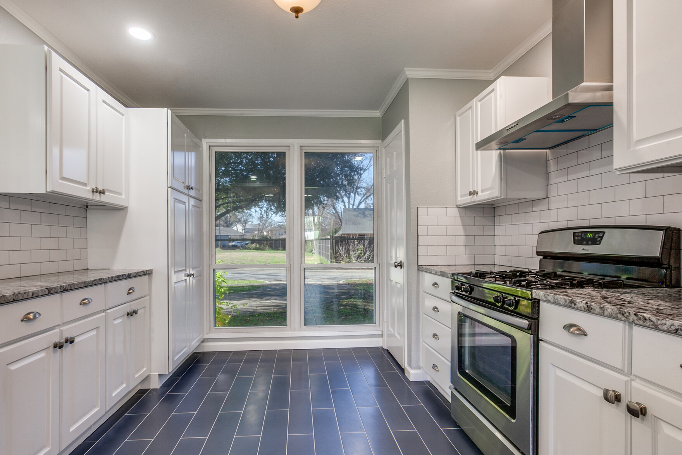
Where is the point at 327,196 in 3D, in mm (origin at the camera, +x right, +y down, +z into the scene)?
(-161, -336, 3878)

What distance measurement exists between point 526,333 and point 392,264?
1949 millimetres

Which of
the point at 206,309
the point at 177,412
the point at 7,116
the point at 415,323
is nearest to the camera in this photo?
the point at 7,116

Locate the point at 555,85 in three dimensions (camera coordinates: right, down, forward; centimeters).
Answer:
(121, -80, 206)

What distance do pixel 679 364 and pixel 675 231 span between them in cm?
94

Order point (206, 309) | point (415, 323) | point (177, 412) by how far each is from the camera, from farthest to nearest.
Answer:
point (206, 309), point (415, 323), point (177, 412)

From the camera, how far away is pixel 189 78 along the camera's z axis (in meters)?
2.99

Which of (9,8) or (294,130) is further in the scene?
(294,130)

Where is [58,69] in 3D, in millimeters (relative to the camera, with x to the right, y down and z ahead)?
(-1587, -883, 1915)

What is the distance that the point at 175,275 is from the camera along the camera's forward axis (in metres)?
2.79

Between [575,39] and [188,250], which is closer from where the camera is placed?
[575,39]

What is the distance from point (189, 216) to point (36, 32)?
1.62 meters

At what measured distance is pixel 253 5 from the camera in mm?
2112

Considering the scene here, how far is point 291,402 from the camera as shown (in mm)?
2376

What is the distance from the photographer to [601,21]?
1.83 meters

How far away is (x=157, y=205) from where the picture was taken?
8.85 ft

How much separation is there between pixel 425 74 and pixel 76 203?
9.40ft

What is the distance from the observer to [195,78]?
9.76 feet

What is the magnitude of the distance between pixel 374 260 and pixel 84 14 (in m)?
3.13

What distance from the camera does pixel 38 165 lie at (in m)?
1.81

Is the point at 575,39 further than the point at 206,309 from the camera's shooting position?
No

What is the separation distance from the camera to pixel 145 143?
2.73 m

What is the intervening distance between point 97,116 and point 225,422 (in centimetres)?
219
